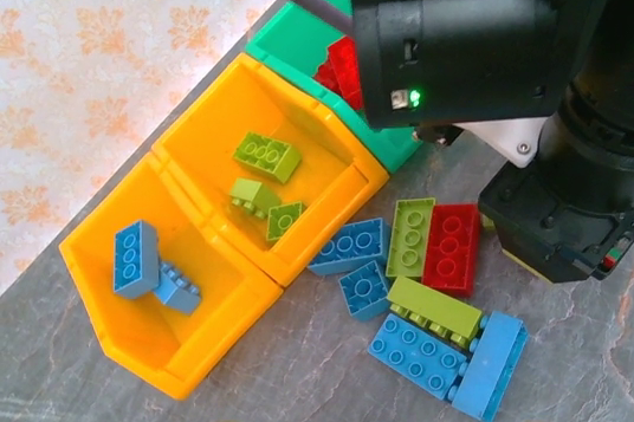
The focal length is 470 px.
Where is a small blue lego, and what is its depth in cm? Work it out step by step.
Location: (135, 261)
Edges: (136, 221), (136, 297)
Apparent span = 297 - 221 = 76 px
True span ≈ 6.9 cm
Depth = focal length · true span / apparent span = 470 · 6.9 / 76 = 42.7 cm
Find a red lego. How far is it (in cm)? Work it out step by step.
Location: (455, 224)
Edges: (429, 246), (477, 251)
Apparent span = √((477 - 429)² + (251 - 246)²) = 48 px
True span ≈ 3.3 cm
Depth = focal length · true span / apparent span = 470 · 3.3 / 48 = 32.3 cm
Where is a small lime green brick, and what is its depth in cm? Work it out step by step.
Location: (253, 196)
Edges: (233, 185), (272, 207)
Apparent span = √((272 - 233)² + (207 - 185)²) = 45 px
True span ≈ 3.9 cm
Depth = focal length · true span / apparent span = 470 · 3.9 / 45 = 40.7 cm
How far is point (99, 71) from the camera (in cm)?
51.6
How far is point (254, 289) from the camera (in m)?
0.352
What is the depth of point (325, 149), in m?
0.428
